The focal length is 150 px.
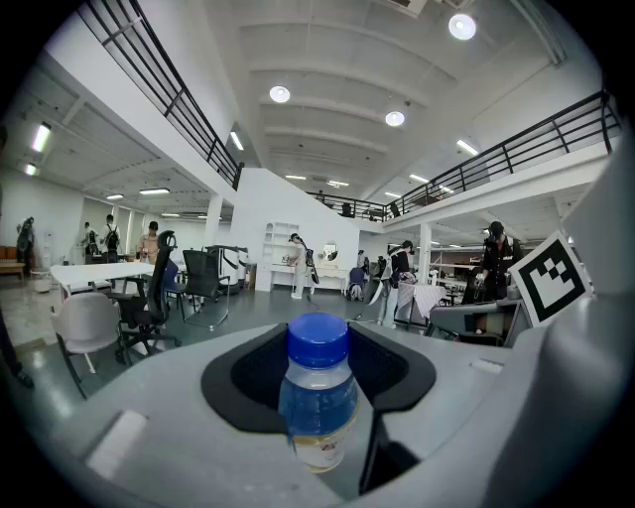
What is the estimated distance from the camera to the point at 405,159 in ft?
17.107

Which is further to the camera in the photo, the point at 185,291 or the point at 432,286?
the point at 432,286

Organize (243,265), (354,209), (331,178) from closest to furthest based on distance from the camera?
(243,265)
(354,209)
(331,178)

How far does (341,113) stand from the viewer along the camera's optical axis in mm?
4326

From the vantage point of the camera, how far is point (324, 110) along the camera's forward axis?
13.992 ft

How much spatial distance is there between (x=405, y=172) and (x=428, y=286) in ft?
21.774

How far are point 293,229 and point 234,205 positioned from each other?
6.606 feet

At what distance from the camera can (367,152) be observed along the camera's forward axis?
6.148 metres

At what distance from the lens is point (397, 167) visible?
227.61 inches

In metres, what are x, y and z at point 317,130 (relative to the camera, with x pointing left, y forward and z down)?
(-0.058, 5.261, -4.968)

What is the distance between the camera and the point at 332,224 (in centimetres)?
460.5

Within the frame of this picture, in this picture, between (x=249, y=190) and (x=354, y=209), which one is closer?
(x=249, y=190)

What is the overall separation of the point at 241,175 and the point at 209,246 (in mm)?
2790

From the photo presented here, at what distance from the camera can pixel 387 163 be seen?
627.6cm

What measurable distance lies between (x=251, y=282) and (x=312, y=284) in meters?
1.698

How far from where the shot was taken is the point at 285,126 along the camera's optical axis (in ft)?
16.664

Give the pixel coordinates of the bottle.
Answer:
(317,397)

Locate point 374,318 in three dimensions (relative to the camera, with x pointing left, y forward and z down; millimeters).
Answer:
(-1107, 2569, 1302)
